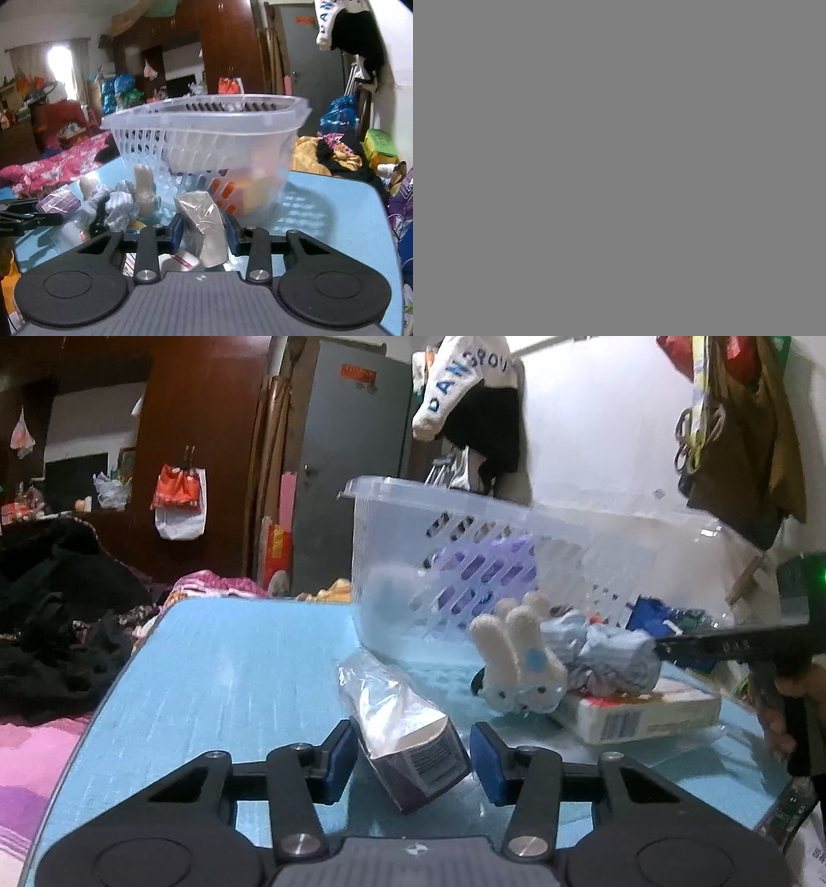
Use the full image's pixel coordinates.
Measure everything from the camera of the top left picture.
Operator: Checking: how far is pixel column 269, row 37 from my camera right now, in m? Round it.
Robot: 2.1 m
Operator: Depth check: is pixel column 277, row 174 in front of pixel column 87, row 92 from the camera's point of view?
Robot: yes
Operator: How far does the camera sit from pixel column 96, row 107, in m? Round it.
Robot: 3.1 m
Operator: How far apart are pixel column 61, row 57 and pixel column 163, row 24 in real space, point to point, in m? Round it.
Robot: 2.0 m
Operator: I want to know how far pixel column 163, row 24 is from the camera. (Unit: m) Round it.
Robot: 2.3 m
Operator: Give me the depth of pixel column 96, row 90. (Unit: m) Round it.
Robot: 2.9 m
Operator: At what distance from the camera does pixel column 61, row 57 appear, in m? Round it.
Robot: 2.3 m
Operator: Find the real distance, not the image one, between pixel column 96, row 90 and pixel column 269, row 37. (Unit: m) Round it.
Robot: 3.1 m
